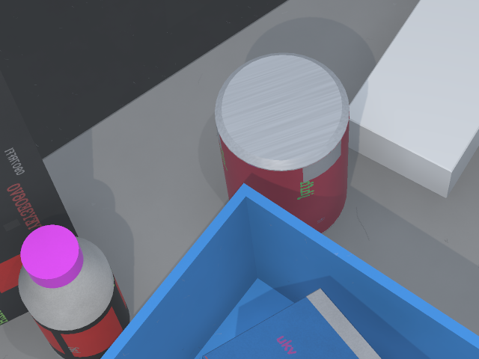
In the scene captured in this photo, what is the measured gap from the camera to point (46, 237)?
62.6cm

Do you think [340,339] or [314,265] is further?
[314,265]

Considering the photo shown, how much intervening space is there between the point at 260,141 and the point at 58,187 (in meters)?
0.176

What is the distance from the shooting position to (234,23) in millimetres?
1641

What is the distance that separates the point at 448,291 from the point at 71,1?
1056mm

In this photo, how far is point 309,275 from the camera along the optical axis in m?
0.670

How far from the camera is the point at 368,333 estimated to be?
0.684 m

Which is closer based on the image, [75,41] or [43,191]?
[43,191]

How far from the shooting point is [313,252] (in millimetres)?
635

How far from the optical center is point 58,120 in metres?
1.594

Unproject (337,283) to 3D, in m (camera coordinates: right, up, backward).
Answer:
(0.052, -0.056, -0.651)

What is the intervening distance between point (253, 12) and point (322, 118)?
1004 millimetres

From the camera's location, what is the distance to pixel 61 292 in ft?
2.073

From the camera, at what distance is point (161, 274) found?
0.747 meters

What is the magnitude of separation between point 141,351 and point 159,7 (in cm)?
108.2

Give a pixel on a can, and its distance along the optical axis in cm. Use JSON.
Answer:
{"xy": [287, 135], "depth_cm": 65.9}

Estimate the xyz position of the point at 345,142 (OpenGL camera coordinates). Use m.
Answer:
(0.059, 0.021, -0.676)

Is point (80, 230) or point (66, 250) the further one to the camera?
point (80, 230)
